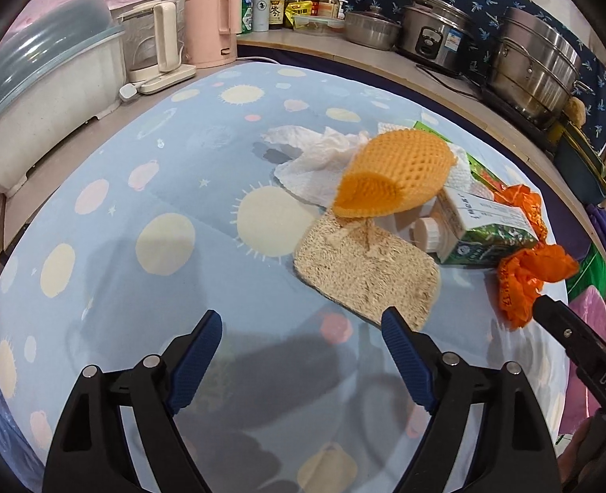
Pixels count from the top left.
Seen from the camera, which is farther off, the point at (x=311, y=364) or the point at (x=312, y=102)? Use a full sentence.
Of the point at (x=311, y=364) and the point at (x=312, y=102), the one sitting further away is the point at (x=312, y=102).
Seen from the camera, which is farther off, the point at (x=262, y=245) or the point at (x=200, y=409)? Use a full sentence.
Of the point at (x=262, y=245) and the point at (x=200, y=409), the one sitting further away is the point at (x=262, y=245).
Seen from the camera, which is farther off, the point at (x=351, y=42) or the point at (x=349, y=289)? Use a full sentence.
Of the point at (x=351, y=42) and the point at (x=349, y=289), the one sitting further away is the point at (x=351, y=42).
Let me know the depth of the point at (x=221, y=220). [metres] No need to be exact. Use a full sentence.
The range from the camera to the point at (x=221, y=220) is 0.17 m.
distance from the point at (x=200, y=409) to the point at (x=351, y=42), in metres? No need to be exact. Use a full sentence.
The estimated distance from the point at (x=351, y=42) to the point at (x=200, y=409) is 0.88 m.
